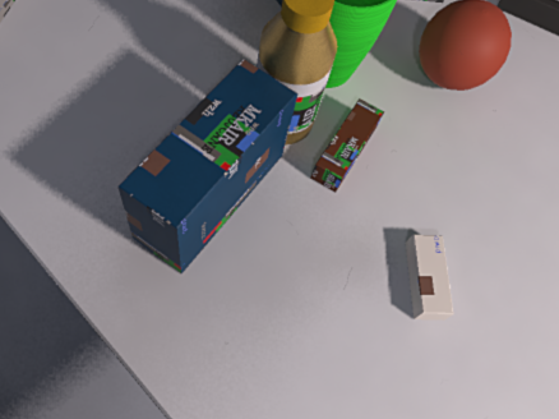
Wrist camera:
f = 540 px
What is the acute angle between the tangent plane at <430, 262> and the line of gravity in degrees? 90
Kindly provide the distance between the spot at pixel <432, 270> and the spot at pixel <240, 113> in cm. 16.6
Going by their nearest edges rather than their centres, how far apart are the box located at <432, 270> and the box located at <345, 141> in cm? 6.3
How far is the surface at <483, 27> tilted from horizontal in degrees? 22
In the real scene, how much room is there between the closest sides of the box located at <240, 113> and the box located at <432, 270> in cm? 11.2
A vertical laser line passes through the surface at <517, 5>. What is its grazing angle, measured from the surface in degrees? 0
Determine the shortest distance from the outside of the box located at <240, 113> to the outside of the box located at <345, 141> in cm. 2.7
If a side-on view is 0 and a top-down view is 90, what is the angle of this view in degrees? 62
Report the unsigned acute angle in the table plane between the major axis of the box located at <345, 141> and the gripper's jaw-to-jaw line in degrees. 59
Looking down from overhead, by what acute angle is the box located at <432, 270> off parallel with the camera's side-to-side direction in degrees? 89
